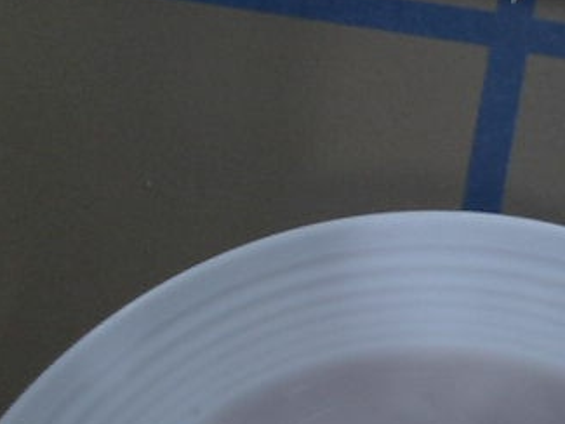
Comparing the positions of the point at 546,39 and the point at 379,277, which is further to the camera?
the point at 546,39

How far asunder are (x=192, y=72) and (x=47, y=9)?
0.044m

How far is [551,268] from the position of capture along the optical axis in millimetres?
156

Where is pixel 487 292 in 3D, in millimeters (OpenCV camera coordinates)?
(41, 16, 158)

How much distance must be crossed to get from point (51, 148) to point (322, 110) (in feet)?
0.231

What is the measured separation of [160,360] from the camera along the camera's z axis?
6.41 inches

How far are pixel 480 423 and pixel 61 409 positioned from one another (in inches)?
3.33

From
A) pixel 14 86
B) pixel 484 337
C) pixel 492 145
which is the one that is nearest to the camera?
pixel 484 337

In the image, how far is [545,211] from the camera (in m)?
0.194

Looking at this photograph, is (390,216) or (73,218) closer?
(390,216)

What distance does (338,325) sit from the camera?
162mm

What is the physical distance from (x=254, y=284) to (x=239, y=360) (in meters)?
0.016

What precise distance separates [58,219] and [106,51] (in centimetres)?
4.7

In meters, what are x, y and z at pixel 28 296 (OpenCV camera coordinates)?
(-0.062, 0.021, 0.207)

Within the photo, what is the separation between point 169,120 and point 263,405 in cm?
8.4

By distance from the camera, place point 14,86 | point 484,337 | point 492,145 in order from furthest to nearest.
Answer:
point 14,86 > point 492,145 > point 484,337

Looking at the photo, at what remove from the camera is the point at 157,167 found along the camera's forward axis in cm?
21.1

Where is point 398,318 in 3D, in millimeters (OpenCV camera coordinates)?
(23, 22, 161)

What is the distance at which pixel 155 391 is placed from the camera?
0.162m

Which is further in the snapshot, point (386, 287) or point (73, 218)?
point (73, 218)

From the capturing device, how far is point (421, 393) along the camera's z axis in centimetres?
16.5

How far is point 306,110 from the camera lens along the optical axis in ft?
0.689

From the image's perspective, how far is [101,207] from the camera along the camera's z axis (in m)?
0.210
